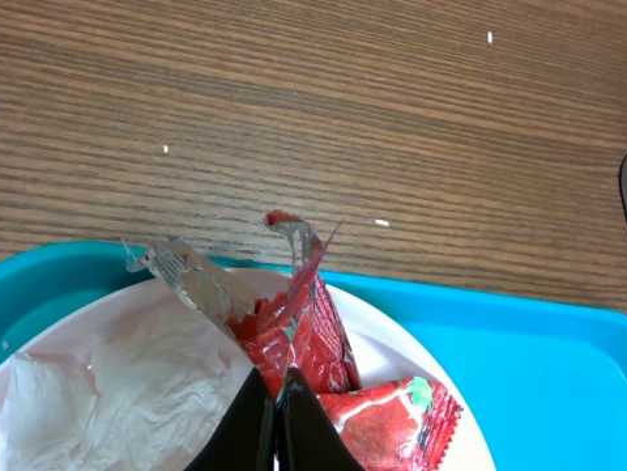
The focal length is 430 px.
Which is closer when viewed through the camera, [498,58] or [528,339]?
[528,339]

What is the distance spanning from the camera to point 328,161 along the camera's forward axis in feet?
0.613

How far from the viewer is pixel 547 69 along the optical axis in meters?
0.249

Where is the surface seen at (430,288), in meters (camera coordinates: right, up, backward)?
(0.046, -0.021, -0.172)

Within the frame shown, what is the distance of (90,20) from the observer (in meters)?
0.163

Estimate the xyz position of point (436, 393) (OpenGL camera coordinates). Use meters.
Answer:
(0.039, -0.050, -0.137)

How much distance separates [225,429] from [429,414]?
0.088 meters

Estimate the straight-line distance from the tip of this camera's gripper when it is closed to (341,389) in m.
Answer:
0.038

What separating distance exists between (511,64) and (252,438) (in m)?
0.245

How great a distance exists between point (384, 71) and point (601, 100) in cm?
14.1

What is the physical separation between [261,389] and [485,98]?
0.203 meters

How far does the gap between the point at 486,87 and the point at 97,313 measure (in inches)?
8.42

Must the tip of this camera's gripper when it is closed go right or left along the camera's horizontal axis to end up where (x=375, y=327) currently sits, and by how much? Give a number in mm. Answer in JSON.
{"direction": "right", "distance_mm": 30}

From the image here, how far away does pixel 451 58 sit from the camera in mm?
225

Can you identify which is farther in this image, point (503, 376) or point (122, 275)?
point (503, 376)

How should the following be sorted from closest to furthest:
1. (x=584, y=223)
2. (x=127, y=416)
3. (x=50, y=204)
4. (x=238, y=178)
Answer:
(x=127, y=416) < (x=50, y=204) < (x=238, y=178) < (x=584, y=223)

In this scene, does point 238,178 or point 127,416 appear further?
point 238,178

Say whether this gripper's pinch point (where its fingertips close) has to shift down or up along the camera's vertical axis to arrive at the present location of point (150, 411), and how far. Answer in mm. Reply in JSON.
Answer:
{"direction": "down", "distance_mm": 19}

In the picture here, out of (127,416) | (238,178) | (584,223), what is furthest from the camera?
(584,223)

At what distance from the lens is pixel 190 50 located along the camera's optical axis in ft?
0.576

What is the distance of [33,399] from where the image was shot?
108 millimetres

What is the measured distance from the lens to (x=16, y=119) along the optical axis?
0.146m

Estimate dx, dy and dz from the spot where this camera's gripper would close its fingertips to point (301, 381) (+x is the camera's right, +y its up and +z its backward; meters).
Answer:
(0.006, 0.005, 0.011)

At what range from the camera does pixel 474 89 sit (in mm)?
226

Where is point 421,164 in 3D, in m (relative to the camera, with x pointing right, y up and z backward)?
(0.050, 0.033, -0.203)

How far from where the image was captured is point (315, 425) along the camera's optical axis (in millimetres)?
66

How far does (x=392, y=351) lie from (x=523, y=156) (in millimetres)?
140
